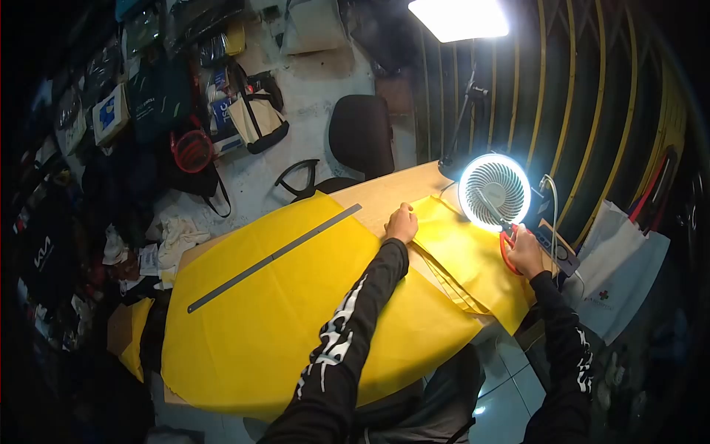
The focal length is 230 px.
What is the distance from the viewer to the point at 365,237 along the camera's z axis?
1.955ft

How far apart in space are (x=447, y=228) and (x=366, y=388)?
41.4 cm

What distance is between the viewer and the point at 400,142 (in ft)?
4.301

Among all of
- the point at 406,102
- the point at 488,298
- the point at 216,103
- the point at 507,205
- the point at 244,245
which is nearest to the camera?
the point at 488,298

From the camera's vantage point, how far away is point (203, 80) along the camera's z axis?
0.740 m

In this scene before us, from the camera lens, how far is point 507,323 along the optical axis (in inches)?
13.87

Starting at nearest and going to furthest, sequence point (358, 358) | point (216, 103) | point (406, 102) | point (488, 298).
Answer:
1. point (358, 358)
2. point (488, 298)
3. point (216, 103)
4. point (406, 102)

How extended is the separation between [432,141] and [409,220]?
0.919 m

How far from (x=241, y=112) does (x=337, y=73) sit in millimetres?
566

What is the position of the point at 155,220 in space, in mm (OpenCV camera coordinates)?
(-1431, -54, 1104)

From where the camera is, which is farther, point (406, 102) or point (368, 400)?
point (406, 102)

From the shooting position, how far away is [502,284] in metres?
0.402

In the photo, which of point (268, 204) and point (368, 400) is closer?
point (368, 400)

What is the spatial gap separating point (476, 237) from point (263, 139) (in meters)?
1.015

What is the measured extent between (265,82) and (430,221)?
39.86 inches

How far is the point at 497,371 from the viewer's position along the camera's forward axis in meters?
0.795

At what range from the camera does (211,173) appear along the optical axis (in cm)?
107.9

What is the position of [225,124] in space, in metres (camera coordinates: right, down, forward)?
(-0.663, -0.506, 0.890)

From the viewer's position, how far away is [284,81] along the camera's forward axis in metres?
0.963

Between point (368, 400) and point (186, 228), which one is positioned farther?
point (186, 228)

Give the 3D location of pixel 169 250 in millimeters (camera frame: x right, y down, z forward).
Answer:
(-1240, 148, 1090)

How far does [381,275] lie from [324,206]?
0.397 metres

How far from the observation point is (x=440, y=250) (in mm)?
508
